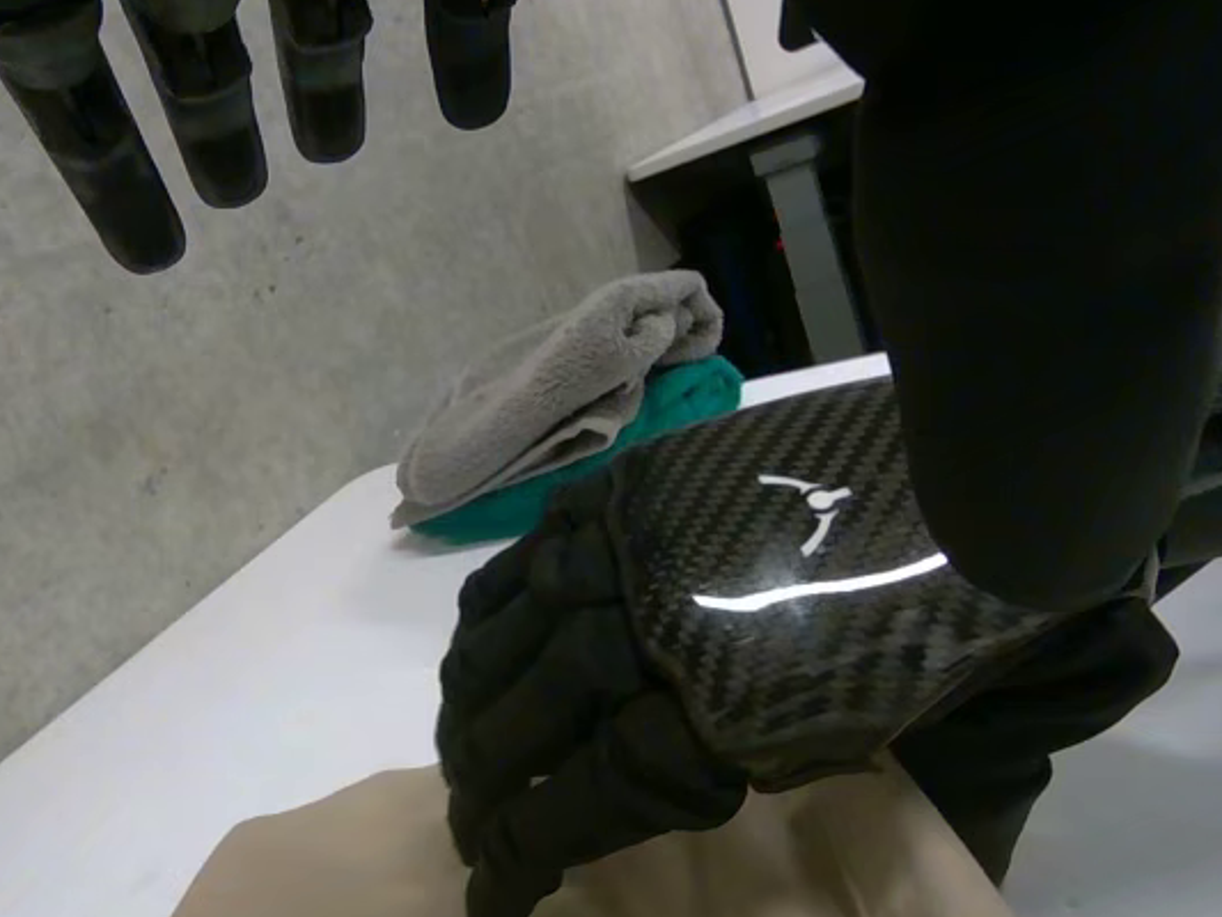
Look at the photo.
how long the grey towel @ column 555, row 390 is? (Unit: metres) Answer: approx. 0.245 m
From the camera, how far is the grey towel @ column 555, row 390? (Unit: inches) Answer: approx. 20.7 in
